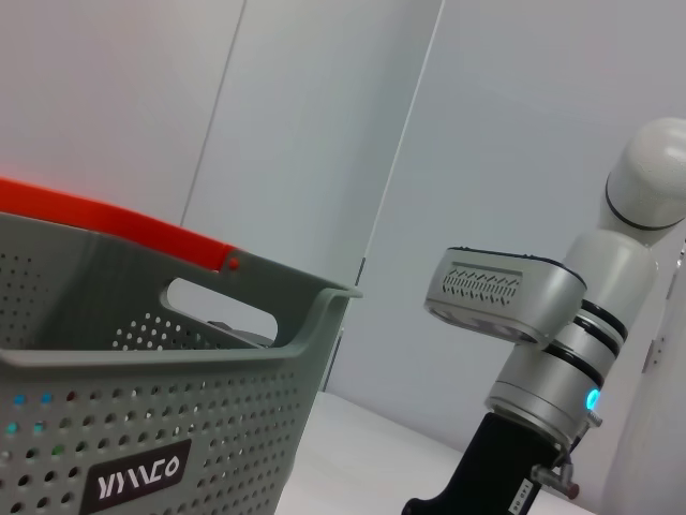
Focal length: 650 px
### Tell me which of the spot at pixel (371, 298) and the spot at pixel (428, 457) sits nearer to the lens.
The spot at pixel (428, 457)

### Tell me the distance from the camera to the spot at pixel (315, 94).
Around 78.6 cm

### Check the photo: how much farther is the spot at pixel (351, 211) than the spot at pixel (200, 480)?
Around 60.4 cm

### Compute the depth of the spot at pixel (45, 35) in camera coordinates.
Around 47.6 cm

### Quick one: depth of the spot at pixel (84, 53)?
Around 50.7 cm

